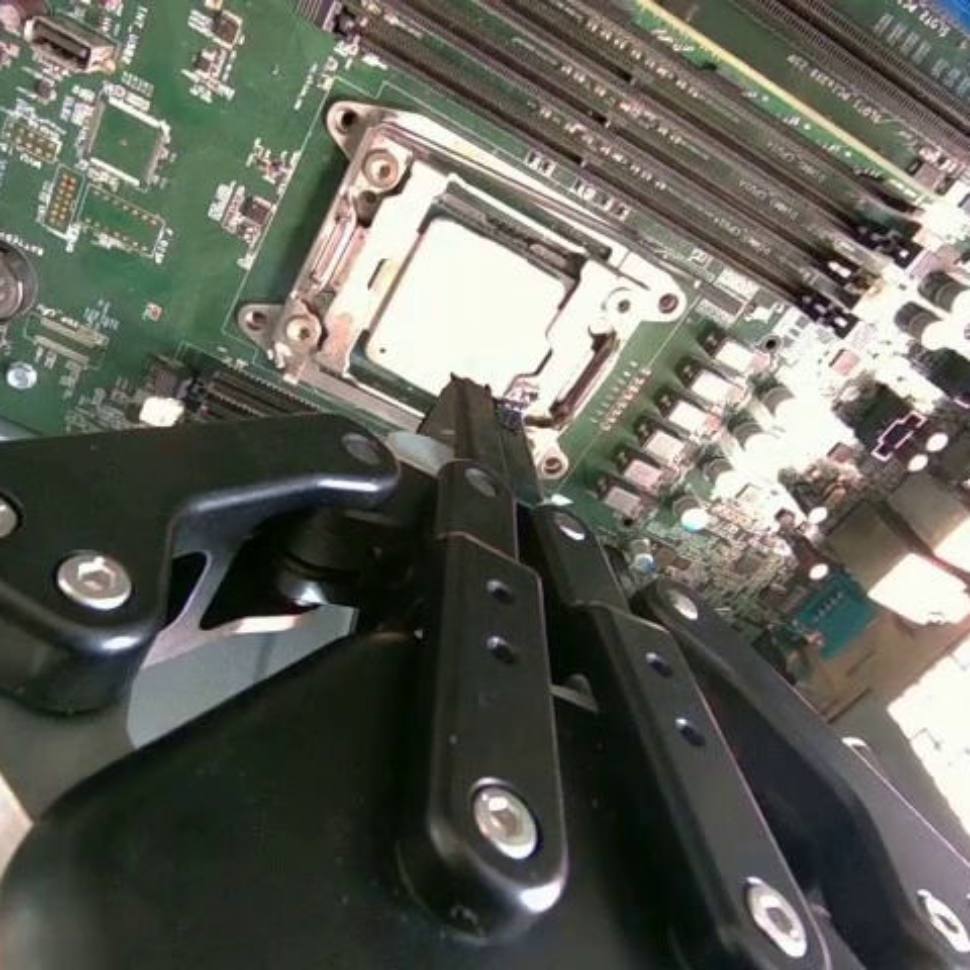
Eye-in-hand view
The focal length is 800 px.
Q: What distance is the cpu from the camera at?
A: 20.4 cm
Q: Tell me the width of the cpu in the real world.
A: 4.3 cm
